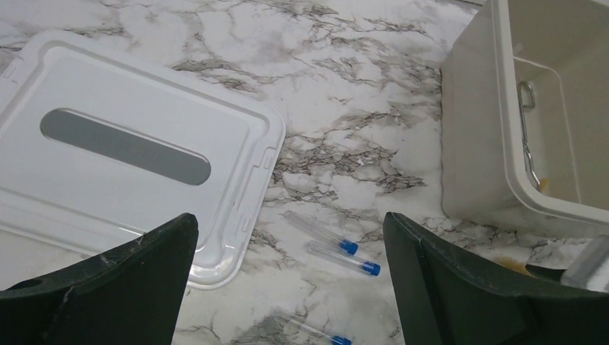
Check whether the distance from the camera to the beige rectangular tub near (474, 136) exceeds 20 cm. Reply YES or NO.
YES
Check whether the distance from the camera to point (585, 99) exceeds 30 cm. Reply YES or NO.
YES
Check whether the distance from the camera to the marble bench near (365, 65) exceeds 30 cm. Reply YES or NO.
YES
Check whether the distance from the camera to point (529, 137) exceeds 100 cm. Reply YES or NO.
NO
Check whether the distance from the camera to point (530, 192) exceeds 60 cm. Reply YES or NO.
NO
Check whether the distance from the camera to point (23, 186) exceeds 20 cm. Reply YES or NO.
YES
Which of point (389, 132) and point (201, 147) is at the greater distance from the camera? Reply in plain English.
Farther: point (389, 132)
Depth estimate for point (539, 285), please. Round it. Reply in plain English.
About 7 cm from the camera.
